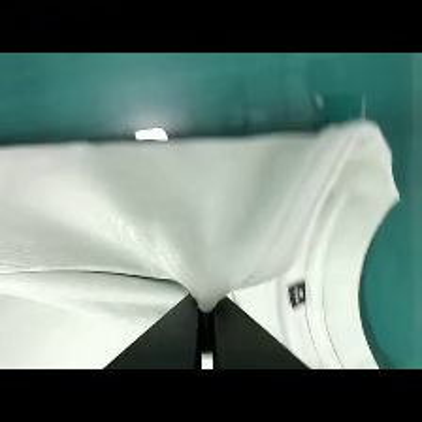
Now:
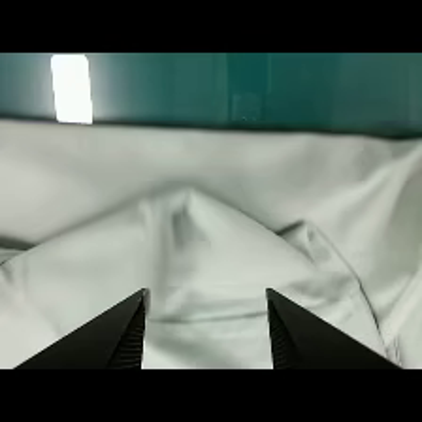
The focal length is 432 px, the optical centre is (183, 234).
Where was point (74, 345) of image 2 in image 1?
on the gripper
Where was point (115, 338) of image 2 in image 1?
on the gripper
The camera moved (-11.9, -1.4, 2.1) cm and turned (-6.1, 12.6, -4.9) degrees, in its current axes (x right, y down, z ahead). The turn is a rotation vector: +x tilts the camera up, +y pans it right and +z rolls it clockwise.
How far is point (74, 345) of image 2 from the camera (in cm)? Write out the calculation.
Same point in image 1: it moves with the camera, so can't triangulate
Depth by eye ≈ 11.8 cm
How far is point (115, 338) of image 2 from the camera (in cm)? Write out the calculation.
Same point in image 1: it moves with the camera, so can't triangulate
Depth by eye ≈ 12.7 cm
